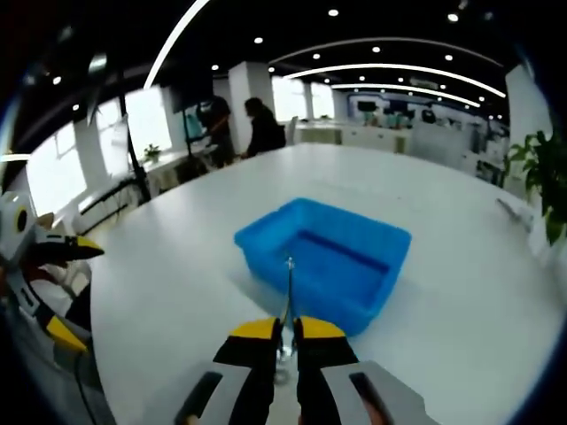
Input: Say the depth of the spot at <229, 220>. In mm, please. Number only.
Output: 353
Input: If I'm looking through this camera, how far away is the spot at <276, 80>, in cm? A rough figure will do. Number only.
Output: 371
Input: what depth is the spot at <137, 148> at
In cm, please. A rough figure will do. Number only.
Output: 258
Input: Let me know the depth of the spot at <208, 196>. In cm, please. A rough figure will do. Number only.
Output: 48
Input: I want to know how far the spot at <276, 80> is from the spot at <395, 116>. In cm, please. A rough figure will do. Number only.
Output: 316
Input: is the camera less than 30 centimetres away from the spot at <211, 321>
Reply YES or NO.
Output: YES.
